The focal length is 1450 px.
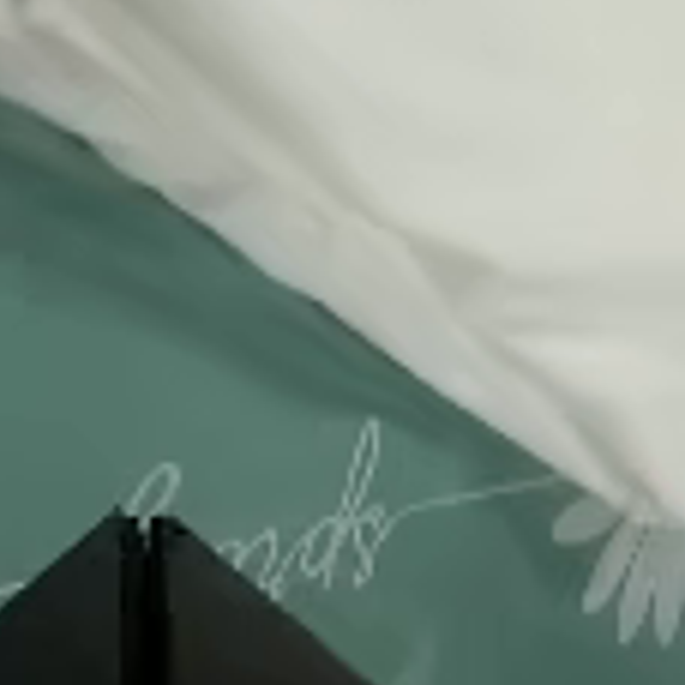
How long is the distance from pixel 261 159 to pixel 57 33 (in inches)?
2.24

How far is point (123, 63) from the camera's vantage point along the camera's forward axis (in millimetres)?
308

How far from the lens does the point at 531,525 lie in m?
0.42

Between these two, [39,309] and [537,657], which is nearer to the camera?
[39,309]

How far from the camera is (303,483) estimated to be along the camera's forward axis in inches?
14.24

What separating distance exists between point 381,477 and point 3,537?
0.367 ft

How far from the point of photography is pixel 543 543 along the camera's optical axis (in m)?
0.42

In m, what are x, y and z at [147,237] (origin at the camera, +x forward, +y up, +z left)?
(0.326, 0.024, 0.044)

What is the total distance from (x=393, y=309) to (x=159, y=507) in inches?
3.05

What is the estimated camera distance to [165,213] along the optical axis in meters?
0.33

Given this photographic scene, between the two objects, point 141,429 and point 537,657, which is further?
point 537,657

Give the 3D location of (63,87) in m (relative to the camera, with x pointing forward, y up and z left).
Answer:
(0.306, 0.055, 0.060)

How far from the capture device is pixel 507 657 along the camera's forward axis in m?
0.42

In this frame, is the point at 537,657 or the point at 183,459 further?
the point at 537,657

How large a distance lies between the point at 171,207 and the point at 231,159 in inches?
0.70

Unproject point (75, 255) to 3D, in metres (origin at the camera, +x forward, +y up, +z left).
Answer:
(0.313, 0.019, 0.058)

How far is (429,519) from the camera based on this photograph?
39.2 cm

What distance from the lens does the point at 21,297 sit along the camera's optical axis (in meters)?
0.30

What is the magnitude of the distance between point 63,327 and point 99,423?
24mm

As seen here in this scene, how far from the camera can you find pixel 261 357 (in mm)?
350

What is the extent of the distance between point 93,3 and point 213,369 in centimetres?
9.0
